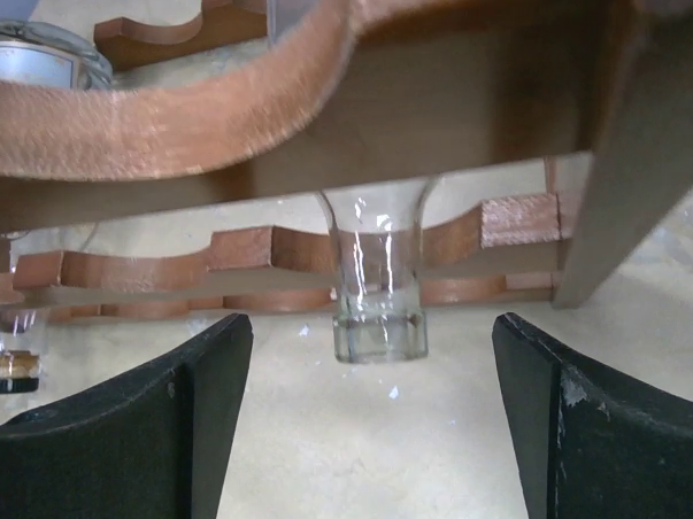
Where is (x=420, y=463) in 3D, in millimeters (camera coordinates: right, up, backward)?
(43, -119, -286)

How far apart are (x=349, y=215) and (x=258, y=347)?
20.8 cm

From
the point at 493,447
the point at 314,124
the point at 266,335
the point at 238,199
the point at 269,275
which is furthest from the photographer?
the point at 266,335

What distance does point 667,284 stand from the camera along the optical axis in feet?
0.84

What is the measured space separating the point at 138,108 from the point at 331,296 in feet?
0.72

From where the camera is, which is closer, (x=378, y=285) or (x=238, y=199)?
(x=238, y=199)

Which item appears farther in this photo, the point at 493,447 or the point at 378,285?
the point at 493,447

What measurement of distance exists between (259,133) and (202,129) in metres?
0.01

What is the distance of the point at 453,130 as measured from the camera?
6.4 centimetres

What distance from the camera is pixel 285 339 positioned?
0.33 meters

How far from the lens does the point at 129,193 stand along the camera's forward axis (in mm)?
84

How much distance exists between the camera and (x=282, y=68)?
68 mm

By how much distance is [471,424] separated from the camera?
28.0 cm

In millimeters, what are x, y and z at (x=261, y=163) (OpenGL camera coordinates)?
(-12, 14, -74)

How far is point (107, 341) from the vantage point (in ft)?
1.27

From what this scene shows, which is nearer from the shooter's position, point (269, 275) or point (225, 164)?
point (225, 164)

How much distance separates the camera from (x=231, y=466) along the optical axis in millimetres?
331

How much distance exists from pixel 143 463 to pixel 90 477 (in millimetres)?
15

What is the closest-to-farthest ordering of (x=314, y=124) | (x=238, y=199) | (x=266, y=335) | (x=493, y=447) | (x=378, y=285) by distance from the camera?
1. (x=314, y=124)
2. (x=238, y=199)
3. (x=378, y=285)
4. (x=493, y=447)
5. (x=266, y=335)

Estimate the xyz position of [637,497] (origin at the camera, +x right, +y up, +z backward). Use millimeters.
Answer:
(40, -33, -65)

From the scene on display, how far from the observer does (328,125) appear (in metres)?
0.06

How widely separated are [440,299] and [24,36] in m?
0.33

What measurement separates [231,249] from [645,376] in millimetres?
221
